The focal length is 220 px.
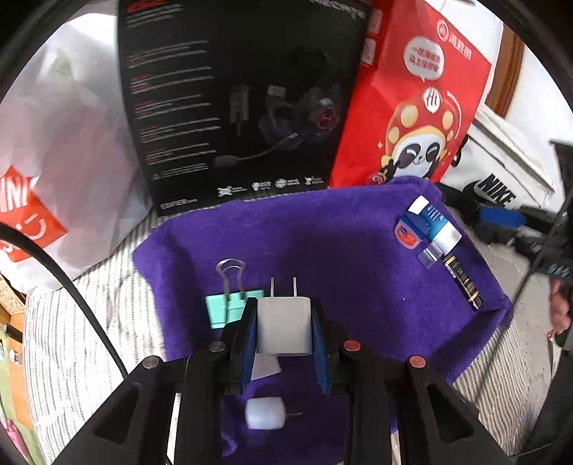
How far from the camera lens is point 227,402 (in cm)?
12.0

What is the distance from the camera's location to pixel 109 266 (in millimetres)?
175

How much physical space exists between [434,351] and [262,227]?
0.665 ft

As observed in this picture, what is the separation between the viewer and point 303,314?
0.105m

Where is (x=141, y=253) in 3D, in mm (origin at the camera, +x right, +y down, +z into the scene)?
(-115, 4, 154)

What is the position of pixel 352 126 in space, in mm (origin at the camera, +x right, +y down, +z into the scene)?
(73, -127, 195)

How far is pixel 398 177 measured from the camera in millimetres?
247

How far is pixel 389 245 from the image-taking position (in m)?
0.222

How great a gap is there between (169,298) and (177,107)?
147 mm

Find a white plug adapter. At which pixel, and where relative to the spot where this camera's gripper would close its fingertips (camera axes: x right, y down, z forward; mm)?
(285, 327), offset (1, 4, -29)

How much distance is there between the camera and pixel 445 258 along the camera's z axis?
213mm

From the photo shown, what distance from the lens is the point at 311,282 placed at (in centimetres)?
18.7

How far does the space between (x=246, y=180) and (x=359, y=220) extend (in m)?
0.129

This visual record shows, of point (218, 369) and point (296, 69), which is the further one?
point (296, 69)

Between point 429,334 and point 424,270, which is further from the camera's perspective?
point 424,270

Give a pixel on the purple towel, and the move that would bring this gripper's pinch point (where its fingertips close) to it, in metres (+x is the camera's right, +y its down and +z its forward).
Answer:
(322, 243), offset (0.039, -0.039, 0.081)

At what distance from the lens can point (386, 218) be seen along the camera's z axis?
241 millimetres

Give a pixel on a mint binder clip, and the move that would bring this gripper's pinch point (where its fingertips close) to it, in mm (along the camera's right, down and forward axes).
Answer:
(229,306), offset (-38, 7, 20)

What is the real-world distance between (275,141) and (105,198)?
0.168 meters

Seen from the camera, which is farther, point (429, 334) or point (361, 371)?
point (429, 334)
